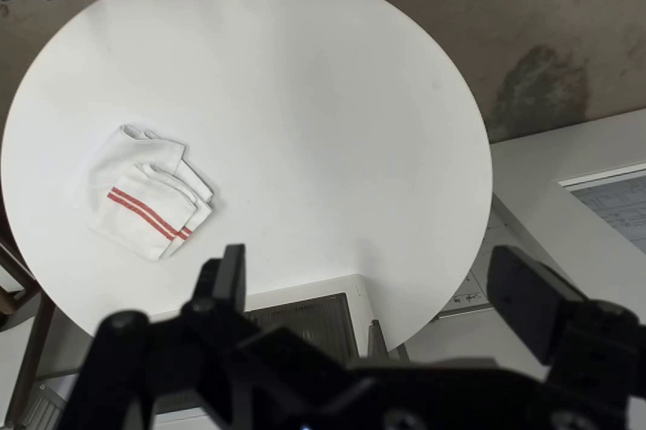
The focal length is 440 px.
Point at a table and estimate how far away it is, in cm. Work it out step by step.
Pixel: (316, 116)
Edge pixels: (1, 154), (492, 177)
Apparent size = sqrt((492 - 1)^2 + (177 - 154)^2) = 492 px
True size: about 84.4 cm
Distance from the camera = focal length * true size / apparent size = 440 * 84.4 / 492 = 75.5 cm
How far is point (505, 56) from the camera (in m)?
1.298
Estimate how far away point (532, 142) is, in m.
1.340
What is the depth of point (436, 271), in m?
0.881
